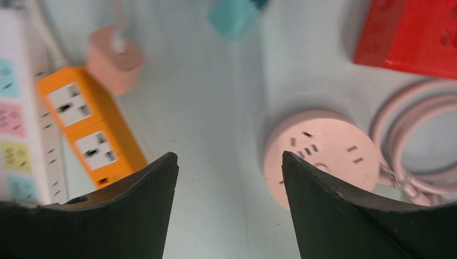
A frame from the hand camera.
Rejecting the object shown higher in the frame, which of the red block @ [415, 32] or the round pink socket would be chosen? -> the round pink socket
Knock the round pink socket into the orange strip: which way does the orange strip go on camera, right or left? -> left
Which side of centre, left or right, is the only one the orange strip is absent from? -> right
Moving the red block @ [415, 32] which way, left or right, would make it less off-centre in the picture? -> left
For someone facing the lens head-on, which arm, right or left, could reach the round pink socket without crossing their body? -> left
